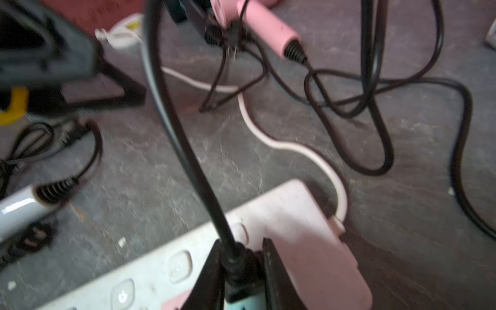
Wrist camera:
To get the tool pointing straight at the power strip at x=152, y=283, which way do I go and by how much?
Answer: Move 6.2 cm left and 3.6 cm down.
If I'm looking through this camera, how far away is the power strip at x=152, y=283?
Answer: Its depth is about 11.5 cm.
